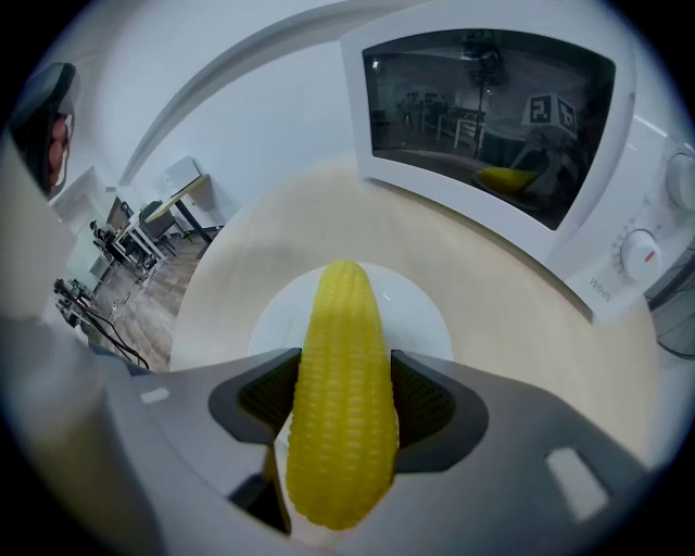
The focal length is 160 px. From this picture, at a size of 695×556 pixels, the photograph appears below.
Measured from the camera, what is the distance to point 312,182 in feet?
1.101

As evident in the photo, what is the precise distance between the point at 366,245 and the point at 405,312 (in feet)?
0.303

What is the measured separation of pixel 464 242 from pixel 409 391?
0.177m

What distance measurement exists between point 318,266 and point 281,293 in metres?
0.050

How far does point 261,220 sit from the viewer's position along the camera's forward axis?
0.858 feet

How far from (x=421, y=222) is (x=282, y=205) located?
0.243 metres

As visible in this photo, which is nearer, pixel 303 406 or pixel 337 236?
pixel 303 406

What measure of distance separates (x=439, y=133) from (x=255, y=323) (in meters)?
0.287

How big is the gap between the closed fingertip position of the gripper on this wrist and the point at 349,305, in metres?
0.035

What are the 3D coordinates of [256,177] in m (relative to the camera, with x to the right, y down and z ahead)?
(-0.780, -0.823, 1.194)

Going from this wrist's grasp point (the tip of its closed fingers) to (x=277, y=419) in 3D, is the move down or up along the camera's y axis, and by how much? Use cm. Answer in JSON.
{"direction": "down", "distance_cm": 2.1}

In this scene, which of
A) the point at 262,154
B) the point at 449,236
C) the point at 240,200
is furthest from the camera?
the point at 240,200

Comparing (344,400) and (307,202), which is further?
(307,202)

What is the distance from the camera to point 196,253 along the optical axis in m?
1.511

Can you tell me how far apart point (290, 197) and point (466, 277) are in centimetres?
32.5

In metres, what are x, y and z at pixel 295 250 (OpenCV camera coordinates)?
(-0.064, -0.028, 0.199)

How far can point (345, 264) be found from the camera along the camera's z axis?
0.403 feet

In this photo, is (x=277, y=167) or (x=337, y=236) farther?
(x=277, y=167)

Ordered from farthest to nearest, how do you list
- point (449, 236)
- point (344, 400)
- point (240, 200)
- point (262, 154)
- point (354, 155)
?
point (240, 200)
point (262, 154)
point (354, 155)
point (449, 236)
point (344, 400)

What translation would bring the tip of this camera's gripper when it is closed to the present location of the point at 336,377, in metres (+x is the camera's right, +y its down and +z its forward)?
(0.002, -0.002, -0.034)

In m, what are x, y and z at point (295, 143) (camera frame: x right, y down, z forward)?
(-0.355, -0.894, 0.937)

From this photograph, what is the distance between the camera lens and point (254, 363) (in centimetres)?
6.5

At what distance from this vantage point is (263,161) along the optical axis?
1.067 metres

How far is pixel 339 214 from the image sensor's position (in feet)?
0.774

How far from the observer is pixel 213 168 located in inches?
45.07

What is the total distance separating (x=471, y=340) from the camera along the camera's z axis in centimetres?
10.7

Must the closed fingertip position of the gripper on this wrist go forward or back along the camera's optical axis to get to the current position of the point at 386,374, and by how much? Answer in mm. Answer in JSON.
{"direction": "back", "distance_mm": 27}
